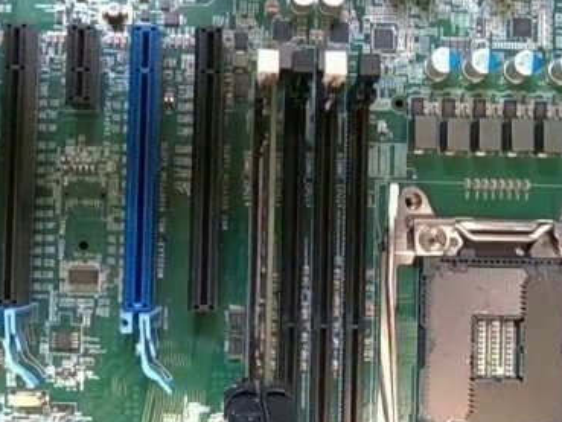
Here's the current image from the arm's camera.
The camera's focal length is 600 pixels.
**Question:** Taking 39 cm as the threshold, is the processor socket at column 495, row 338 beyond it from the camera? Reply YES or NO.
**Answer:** NO.

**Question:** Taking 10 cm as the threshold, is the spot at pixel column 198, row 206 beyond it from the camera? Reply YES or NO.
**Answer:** YES.

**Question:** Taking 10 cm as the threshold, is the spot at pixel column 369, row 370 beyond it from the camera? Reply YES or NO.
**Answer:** YES.

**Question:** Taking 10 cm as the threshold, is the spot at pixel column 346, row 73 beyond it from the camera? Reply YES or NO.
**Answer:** YES.

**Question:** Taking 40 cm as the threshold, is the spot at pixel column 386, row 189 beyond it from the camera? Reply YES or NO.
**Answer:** NO.

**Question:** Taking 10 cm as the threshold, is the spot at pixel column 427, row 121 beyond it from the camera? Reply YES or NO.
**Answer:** YES.

